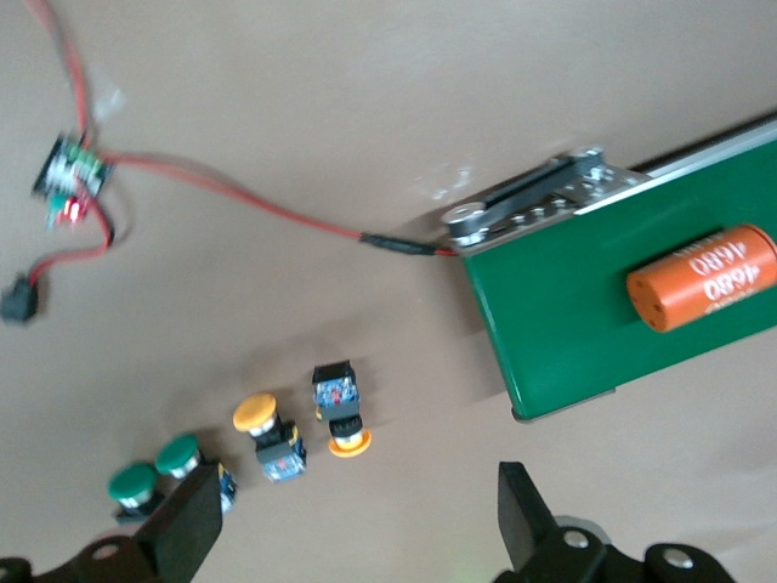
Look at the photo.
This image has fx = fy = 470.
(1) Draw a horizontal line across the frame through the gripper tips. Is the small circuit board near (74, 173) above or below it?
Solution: In the frame, the small circuit board near (74, 173) is above the gripper tips.
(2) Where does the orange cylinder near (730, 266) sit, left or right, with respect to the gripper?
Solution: Right, that's it.
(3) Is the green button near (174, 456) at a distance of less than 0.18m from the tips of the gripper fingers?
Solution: No.
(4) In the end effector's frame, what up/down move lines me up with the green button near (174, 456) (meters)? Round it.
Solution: You'd move 0.10m down.
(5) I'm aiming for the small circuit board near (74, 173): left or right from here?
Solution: left
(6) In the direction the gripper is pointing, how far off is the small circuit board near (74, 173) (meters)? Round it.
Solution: 0.17m along the approach axis.
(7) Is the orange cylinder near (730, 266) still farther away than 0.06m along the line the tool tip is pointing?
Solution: Yes.
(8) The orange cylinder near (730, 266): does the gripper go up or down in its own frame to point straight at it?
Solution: It's up.
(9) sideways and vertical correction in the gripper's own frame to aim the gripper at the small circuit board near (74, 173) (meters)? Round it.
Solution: Go 0.21m to the left and 0.13m up.
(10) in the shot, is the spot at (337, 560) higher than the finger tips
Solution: No.
